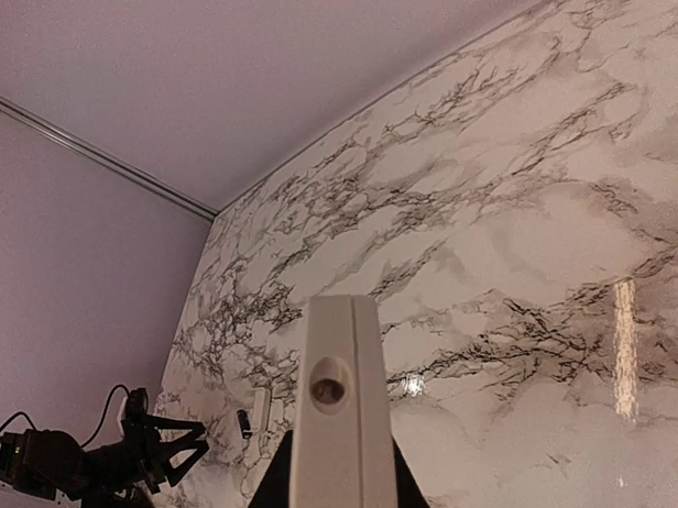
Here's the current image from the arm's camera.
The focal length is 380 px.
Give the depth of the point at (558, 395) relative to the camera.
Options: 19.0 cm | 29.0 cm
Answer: 19.0 cm
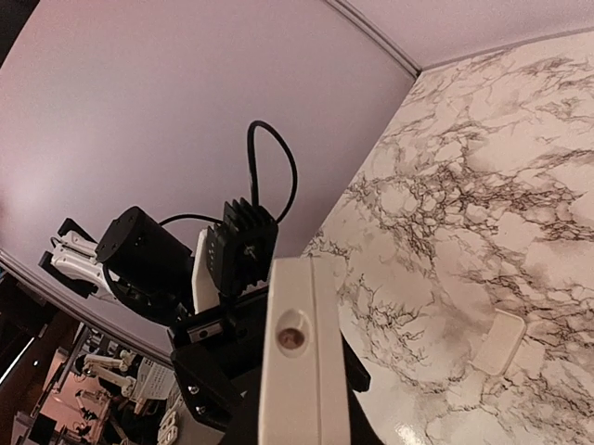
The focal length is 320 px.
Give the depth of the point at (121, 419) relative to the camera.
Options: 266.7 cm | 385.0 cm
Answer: 266.7 cm
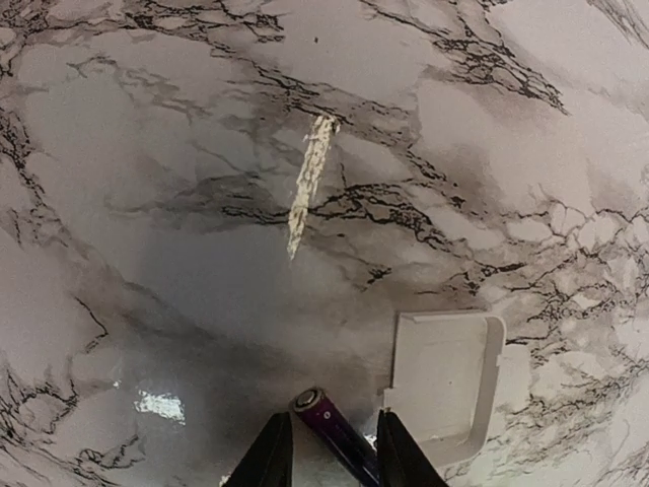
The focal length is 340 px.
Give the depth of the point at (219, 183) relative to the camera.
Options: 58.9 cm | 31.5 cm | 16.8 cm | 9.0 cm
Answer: 9.0 cm
